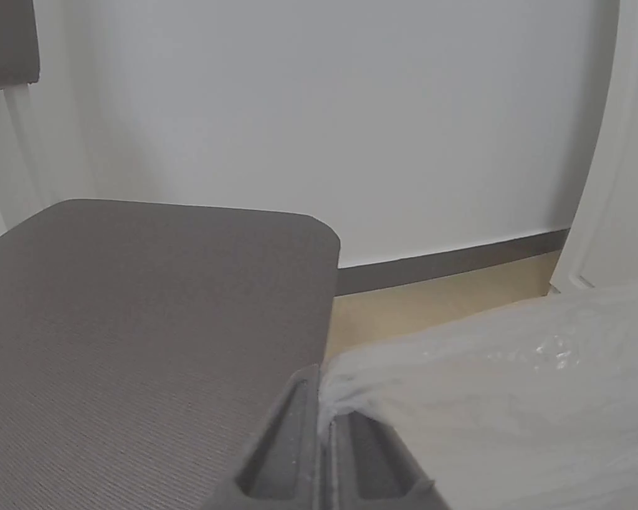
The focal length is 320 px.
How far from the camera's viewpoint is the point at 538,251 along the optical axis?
988 mm

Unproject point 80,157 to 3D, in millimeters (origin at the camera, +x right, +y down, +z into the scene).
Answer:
(-464, -176, 522)

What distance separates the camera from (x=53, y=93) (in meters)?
0.405

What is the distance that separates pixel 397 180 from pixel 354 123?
0.174m

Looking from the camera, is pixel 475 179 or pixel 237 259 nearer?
pixel 237 259

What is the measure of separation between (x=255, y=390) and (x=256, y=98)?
0.542 meters

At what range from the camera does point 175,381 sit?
16.1 centimetres

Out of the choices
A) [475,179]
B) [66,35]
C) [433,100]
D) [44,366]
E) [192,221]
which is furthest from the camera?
[475,179]

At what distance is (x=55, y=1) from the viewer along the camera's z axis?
13.63 inches

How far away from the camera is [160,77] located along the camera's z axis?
49.5 centimetres

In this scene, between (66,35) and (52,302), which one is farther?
(66,35)

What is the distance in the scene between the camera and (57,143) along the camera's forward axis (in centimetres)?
43.6

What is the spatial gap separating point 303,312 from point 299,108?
49.1cm

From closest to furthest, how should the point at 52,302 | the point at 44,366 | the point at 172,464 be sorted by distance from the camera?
the point at 172,464 < the point at 44,366 < the point at 52,302

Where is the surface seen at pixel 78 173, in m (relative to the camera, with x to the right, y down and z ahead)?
(-0.464, -0.144, 0.523)

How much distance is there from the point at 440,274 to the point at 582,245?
397 millimetres

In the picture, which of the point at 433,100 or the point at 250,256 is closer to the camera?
the point at 250,256

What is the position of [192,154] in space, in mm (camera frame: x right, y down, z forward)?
(-250, -193, 590)

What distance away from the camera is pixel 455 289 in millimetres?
882

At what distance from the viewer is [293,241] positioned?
28.3 centimetres

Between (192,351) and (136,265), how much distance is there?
0.108 meters

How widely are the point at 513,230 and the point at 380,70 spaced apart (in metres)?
0.654

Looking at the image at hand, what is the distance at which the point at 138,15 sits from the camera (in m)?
0.422
